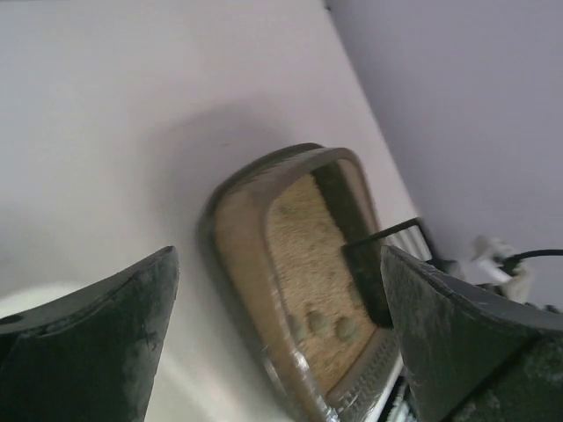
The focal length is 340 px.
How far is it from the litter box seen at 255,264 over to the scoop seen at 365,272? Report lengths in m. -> 0.131
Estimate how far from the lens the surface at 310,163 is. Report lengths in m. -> 0.387
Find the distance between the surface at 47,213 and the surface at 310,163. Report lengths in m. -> 0.261
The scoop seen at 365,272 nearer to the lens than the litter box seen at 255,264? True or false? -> False.
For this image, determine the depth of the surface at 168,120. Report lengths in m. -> 0.402
